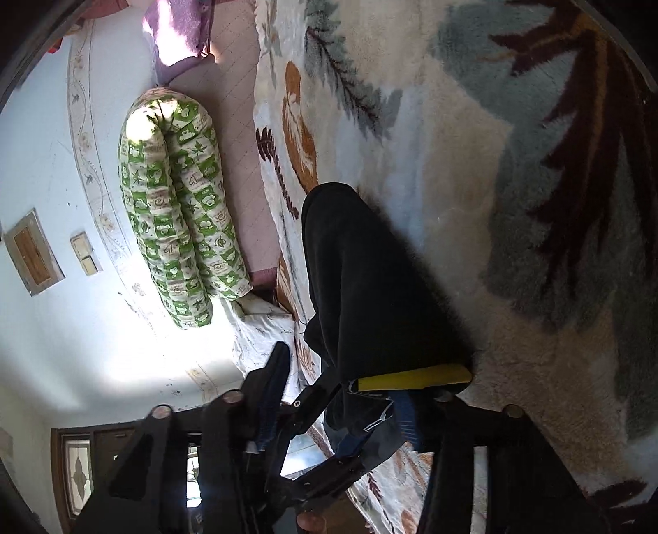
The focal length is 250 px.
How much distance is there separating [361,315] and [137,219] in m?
0.439

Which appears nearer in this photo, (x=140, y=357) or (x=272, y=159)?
(x=272, y=159)

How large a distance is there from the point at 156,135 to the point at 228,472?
1.374ft

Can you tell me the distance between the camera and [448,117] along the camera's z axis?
73 millimetres

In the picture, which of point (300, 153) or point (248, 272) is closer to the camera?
point (300, 153)

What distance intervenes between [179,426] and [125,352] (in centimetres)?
129.0

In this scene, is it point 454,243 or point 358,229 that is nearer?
point 454,243

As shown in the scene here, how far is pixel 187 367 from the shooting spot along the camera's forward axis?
3.613 feet

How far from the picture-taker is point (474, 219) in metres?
0.080

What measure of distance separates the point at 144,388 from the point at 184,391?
0.262 metres

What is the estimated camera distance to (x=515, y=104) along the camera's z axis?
0.046 m

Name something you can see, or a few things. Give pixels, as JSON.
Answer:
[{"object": "wall", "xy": [82, 329]}]

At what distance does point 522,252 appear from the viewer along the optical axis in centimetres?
6.5

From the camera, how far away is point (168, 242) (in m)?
0.368

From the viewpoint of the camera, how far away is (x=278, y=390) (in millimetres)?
95

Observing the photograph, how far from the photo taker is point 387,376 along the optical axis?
0.298 ft

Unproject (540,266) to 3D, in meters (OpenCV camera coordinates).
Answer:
(0.063, -0.005, 0.059)

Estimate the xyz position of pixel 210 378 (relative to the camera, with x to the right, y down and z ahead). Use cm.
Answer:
(-70.0, 53.7, 121.8)
